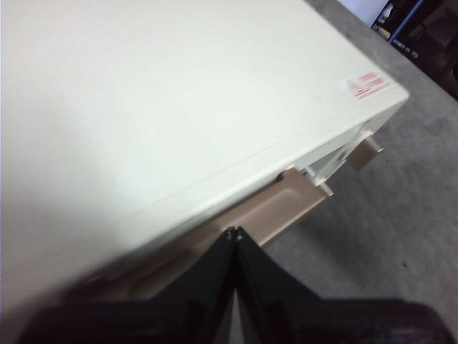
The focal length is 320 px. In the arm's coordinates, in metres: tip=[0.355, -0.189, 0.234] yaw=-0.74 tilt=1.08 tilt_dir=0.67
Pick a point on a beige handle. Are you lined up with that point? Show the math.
Beige handle: pixel (275, 212)
Spot straight below the gripper: (228, 263)
Gap right in the picture ≈ 0.026 m
Gap up in the picture ≈ 0.035 m
Picture right, in the arm's axes = (cos(yaw), sin(yaw)) = (cos(-0.74), sin(-0.74)) = (0.738, -0.674)
Picture up, in the arm's axes = (-sin(yaw), cos(yaw)) = (0.674, 0.738)
Move = gap right × picture right + gap up × picture up = 0.026 × (0.738, -0.674) + 0.035 × (0.674, 0.738) = (0.043, 0.008) m
Target = tip + move = (0.355, -0.189) + (0.043, 0.008) = (0.398, -0.181) m
Distance to move = √(0.043² + 0.008²) = 0.044 m
Lined up (within 0.02 m)? 0.044 ≥ 0.02, so no
